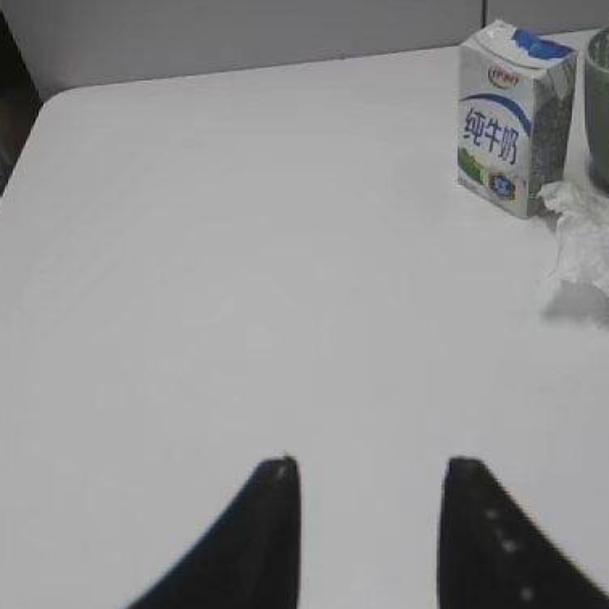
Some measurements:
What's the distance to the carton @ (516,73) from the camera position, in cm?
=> 47.1 centimeters.
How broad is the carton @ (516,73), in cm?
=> 7.2 centimeters.
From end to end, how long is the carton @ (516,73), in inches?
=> 4.5 inches.
